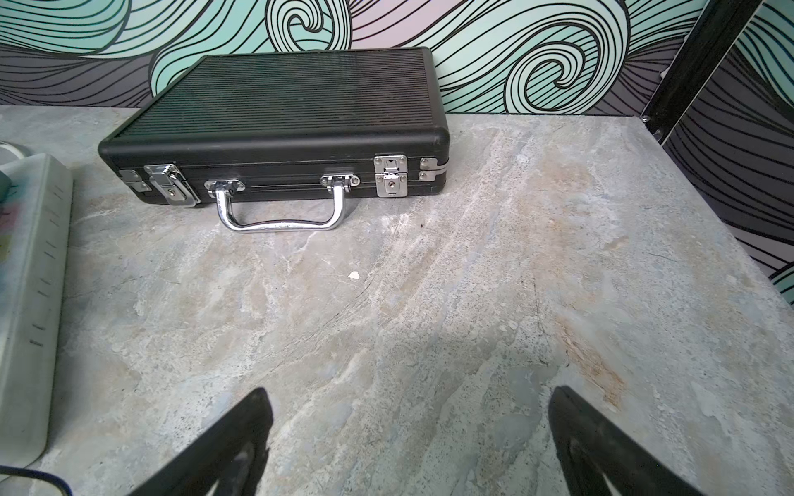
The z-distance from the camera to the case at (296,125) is 25 centimeters.
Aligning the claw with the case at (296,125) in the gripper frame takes 10 centimeters to the left and 7 centimeters up.
